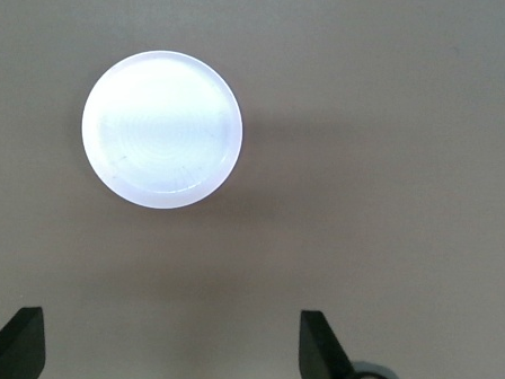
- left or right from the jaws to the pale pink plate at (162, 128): Left.
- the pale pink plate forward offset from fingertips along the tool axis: 35.9cm.
